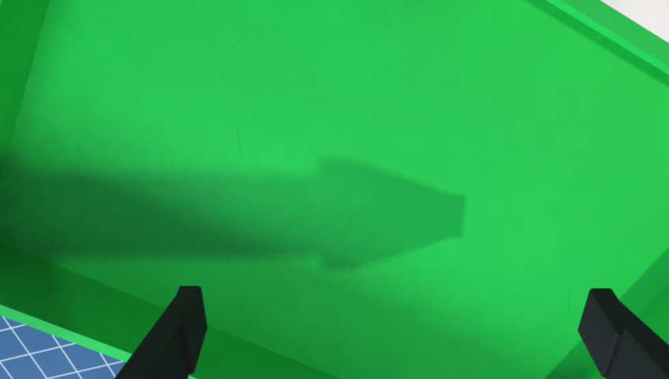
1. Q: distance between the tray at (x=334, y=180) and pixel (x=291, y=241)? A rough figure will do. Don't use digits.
three centimetres
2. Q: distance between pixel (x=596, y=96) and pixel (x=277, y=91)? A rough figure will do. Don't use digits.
ten centimetres
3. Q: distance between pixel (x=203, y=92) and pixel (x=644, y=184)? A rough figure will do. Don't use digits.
fifteen centimetres
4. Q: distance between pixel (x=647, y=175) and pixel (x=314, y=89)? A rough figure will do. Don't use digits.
twelve centimetres
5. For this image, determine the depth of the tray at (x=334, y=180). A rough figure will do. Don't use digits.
nineteen centimetres
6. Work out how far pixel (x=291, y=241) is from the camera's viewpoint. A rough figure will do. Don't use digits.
twenty centimetres
